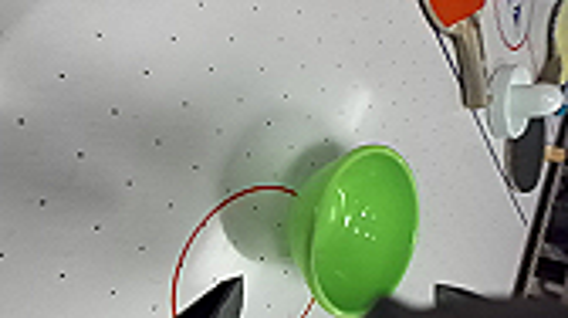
**Question:** The green bowl at (363,231) or the white pusher at (515,96): which one is nearer the camera? Reply in plain English.
**Answer:** The green bowl is nearer the lens.

**Question:** Can you see whether pixel (258,137) or pixel (126,204) is farther from the camera? Reply in plain English.
**Answer:** Pixel (258,137) is further.

**Question:** What's the z-distance of pixel (393,120) from the camera? Answer in m. Reply in plain English.
**Answer:** Roughly 0.299 m.

**Question:** I'd like the distance from the camera to pixel (228,228). Answer in m. Reply in plain English.
**Answer:** Somewhere near 0.200 m.

**Question:** How far does pixel (265,187) lie from the point of view of this shot? Answer in m. Reply in plain English.
**Answer:** Depth: 0.213 m.

